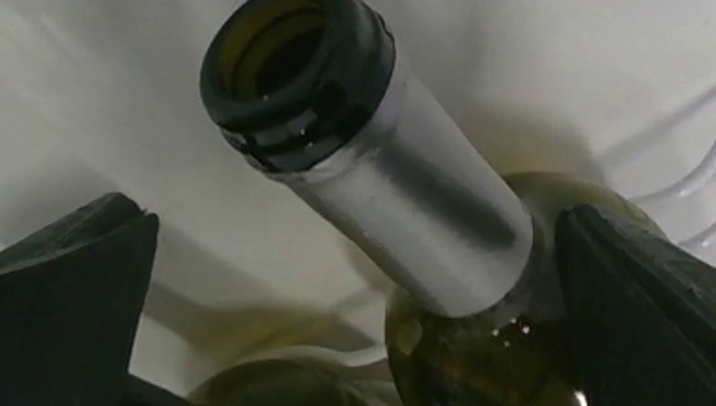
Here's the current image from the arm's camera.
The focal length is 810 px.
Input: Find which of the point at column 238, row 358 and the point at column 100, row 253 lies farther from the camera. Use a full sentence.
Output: Of the point at column 238, row 358 and the point at column 100, row 253, the more distant from the viewpoint is the point at column 238, row 358.
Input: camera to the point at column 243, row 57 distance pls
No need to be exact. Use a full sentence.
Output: The point at column 243, row 57 sits 12cm from the camera.
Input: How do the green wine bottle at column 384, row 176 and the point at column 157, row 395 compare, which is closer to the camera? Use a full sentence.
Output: Between the green wine bottle at column 384, row 176 and the point at column 157, row 395, the one that comes first in depth is the green wine bottle at column 384, row 176.
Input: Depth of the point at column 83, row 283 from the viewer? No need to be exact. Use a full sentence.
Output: The point at column 83, row 283 has a depth from the camera of 11cm.
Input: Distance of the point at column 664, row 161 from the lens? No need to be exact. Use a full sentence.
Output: The distance between the lens and the point at column 664, row 161 is 24cm.
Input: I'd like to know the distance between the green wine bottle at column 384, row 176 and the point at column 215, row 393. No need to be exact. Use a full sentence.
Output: distance from the green wine bottle at column 384, row 176 to the point at column 215, row 393 is roughly 12cm
